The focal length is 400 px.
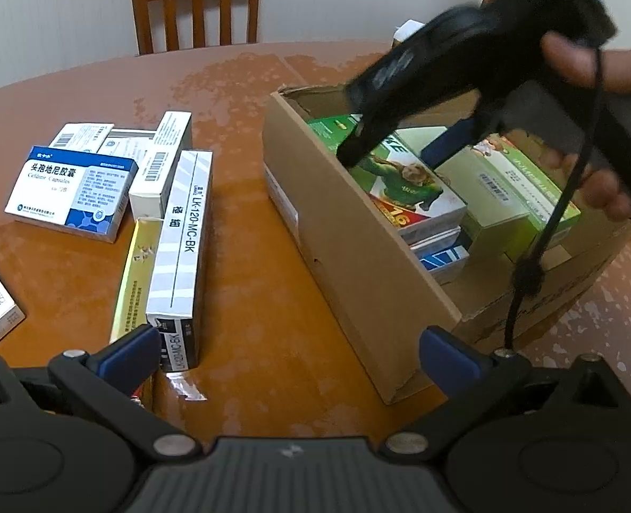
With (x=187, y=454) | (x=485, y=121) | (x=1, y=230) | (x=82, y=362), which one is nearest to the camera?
(x=187, y=454)

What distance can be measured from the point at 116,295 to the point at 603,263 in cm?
41.2

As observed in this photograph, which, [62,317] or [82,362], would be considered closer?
[82,362]

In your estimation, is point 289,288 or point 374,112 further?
point 289,288

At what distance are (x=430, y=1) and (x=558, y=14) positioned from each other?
1.432 m

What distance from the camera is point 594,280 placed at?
0.335 m

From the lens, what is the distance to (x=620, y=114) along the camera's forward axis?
0.436 ft

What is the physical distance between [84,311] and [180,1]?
3.346ft

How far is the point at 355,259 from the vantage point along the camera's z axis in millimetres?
230

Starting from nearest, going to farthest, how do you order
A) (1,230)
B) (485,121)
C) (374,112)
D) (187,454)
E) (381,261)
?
(187,454) → (374,112) → (381,261) → (485,121) → (1,230)

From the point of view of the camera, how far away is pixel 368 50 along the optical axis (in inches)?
26.24

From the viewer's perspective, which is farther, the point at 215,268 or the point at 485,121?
the point at 215,268

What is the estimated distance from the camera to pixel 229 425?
8.81 inches

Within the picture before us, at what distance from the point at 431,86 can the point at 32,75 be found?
1.240 meters

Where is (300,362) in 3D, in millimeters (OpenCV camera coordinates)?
(-10, 71, 261)

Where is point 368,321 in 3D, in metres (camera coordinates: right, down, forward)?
(0.032, 0.039, 0.235)

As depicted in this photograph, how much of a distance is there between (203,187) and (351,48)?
53.6 centimetres

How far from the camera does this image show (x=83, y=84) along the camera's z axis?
0.464 meters

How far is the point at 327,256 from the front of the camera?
0.262 metres

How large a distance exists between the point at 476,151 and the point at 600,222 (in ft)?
0.509

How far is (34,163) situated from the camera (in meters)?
0.290

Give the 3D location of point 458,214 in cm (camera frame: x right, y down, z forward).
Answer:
(10.2, -2.9, 26.9)

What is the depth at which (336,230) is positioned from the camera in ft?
0.789
